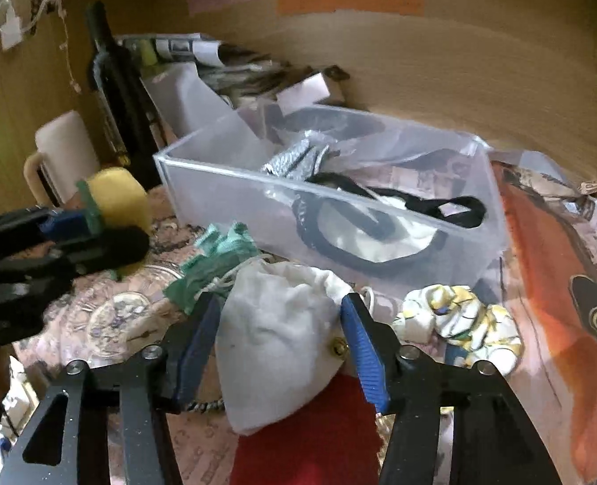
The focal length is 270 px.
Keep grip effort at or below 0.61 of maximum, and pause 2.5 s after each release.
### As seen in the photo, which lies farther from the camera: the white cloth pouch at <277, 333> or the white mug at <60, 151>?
The white mug.

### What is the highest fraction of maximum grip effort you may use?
You may use at most 0.61 of maximum grip effort.

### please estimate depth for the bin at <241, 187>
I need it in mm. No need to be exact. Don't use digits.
One hundred seventy-six millimetres.

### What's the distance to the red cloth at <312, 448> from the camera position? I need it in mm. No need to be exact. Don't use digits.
One hundred nine millimetres.

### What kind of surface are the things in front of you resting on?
A patterned cloth covering

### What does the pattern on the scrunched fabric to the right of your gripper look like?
It is white with yellow and green printed shapes.

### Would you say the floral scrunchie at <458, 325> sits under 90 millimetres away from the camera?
No.

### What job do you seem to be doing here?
Putting small fabric items away

